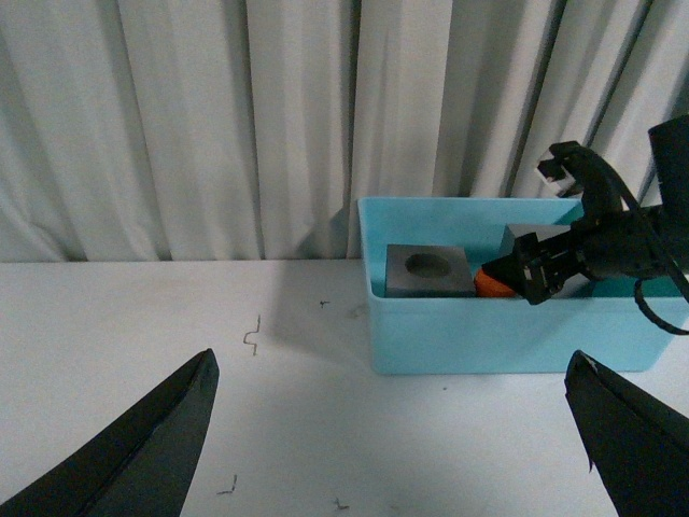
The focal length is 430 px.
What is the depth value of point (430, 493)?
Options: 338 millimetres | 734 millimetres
338 millimetres
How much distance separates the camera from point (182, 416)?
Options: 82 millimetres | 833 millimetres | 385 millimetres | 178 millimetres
82 millimetres
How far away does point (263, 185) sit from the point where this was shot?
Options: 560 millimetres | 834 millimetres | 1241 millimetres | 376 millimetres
560 millimetres
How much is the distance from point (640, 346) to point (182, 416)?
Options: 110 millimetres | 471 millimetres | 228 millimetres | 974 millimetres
471 millimetres
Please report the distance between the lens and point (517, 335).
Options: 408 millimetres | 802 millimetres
408 millimetres
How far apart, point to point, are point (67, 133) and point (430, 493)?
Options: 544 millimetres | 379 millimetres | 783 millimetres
544 millimetres
